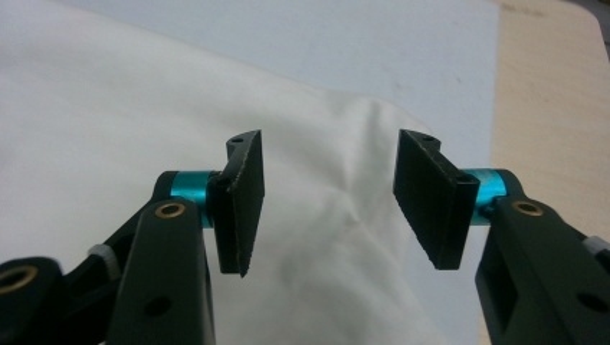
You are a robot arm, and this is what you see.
**Question:** Depth of point x=167, y=181 from the viewer?
A. 4.7 centimeters
B. 2.6 centimeters
C. 1.5 centimeters
D. 8.4 centimeters
**Answer:** D

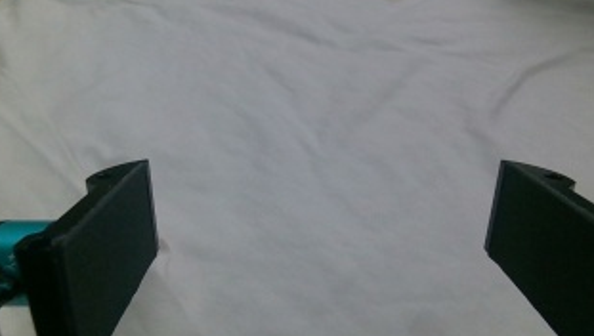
**Question:** Depth of point x=201, y=132 from the viewer?
A. 21.3 centimeters
B. 10.7 centimeters
C. 5.4 centimeters
**Answer:** A

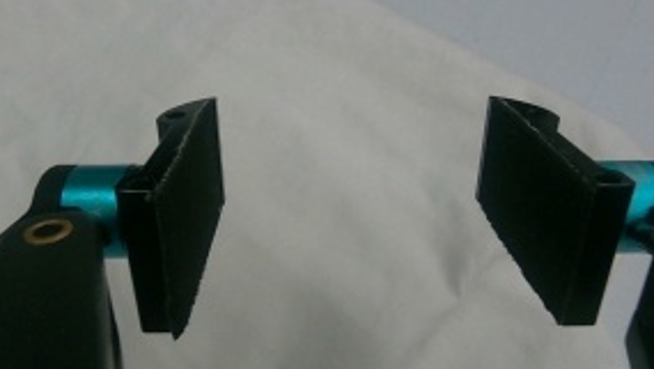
**Question:** Depth of point x=180, y=99 from the viewer?
A. 15.3 centimeters
B. 21.5 centimeters
**Answer:** B

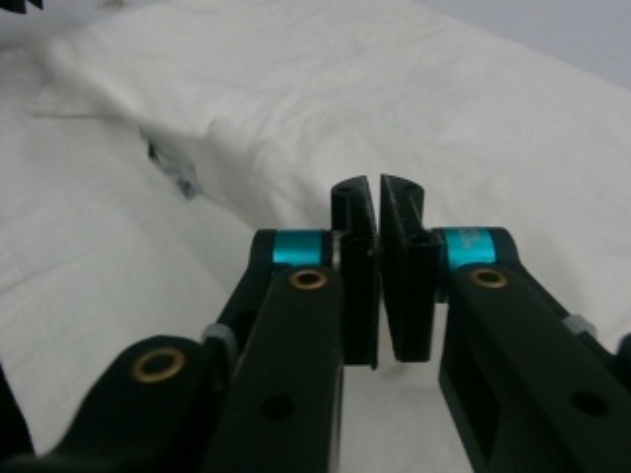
**Question:** Depth of point x=405, y=265 from the viewer?
A. 24.2 centimeters
B. 8.4 centimeters
C. 4.9 centimeters
D. 14.2 centimeters
**Answer:** B

